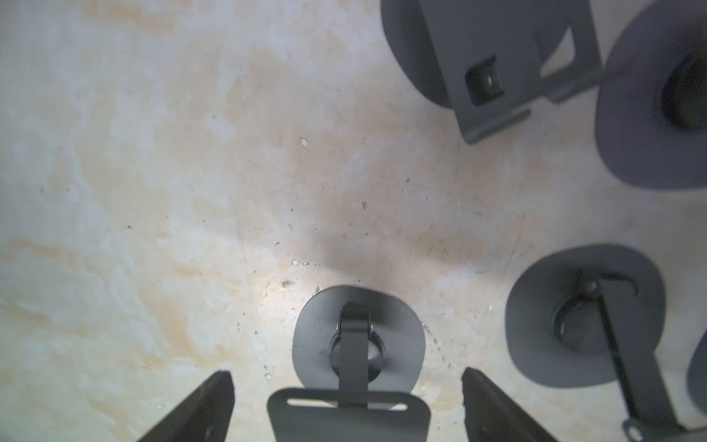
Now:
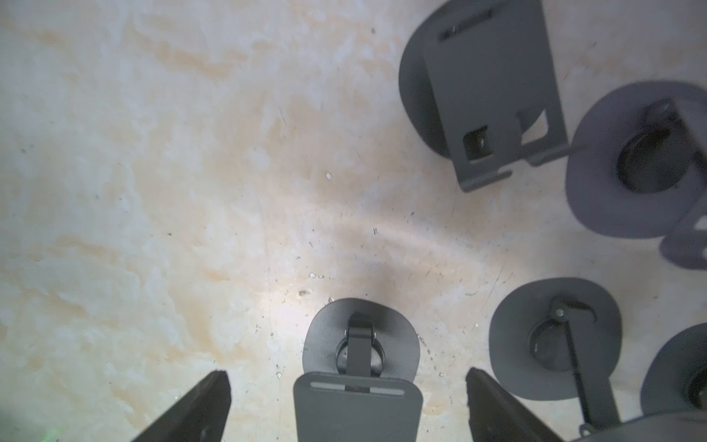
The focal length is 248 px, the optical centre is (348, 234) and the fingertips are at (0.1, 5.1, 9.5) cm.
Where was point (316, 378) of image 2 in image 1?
[294, 394]
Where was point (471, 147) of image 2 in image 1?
[476, 89]
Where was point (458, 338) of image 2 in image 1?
[469, 324]
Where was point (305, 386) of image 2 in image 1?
[282, 405]
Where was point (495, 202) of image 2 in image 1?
[507, 158]
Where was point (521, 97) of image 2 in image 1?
[540, 10]
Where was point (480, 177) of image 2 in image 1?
[489, 123]
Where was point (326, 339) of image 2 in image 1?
[316, 334]
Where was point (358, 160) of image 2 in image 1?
[338, 120]
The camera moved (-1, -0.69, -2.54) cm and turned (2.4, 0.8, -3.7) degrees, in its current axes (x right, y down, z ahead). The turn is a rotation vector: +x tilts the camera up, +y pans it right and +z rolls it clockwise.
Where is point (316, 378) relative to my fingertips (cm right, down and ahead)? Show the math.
Same point in image 1: (294, 394)
Lens distortion: small
Corrected for the turn = (294, 394) rotated by (-2.4, -0.8, 3.7) degrees = (278, 406)
Parallax in x = 278 - 316 = -38 px
Pixels from centre = 278 - 348 = -70 px
Depth = (focal length * move right - pixels from centre * move ahead) / parallax = (248 * (-1) - (-70) * (-2.54)) / (-38) = (-248 - 177.8) / (-38) = -425.8 / (-38) = 11.2 cm
Right of the camera ≈ -1.4 cm
Down from the camera ≈ 6.1 cm
Offset = (right, down, depth) - fingertips = (-1.4, 6.1, 11.2) - (0.1, 5.1, 9.5) = (-1.5, 1.0, 1.7) cm
Between the fingers? maybe
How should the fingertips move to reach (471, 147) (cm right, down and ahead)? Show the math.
Same point in image 1: (476, 89)
Lens distortion: small
Corrected for the turn = (476, 89) rotated by (-2.4, -0.8, 3.7) degrees = (477, 112)
Parallax in y = 112 - 147 = -35 px
Pixels from centre = 112 - 234 = -122 px
Depth = (focal length * move down - pixels from centre * move ahead) / parallax = (248 * (-0.69) - (-122) * (-2.54)) / (-35) = (-171.12 - 309.88) / (-35) = -481 / (-35) = 13.7 cm
Right of the camera ≈ 6.8 cm
Down from the camera ≈ -4.5 cm
Offset = (right, down, depth) - fingertips = (6.8, -4.5, 13.7) - (0.1, 5.1, 9.5) = (6.7, -9.6, 4.2) cm
Between the fingers? no
